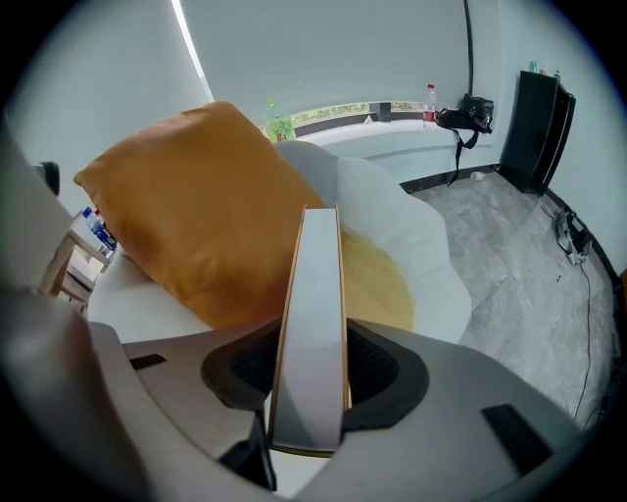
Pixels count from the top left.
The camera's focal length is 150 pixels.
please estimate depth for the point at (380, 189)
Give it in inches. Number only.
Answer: 15.7
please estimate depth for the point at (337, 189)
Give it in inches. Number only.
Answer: 16.8
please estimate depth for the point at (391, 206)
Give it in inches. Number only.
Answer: 14.9
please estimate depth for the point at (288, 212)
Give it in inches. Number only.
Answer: 10.6
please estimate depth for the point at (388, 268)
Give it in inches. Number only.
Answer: 12.7
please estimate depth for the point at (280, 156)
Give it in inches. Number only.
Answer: 11.7
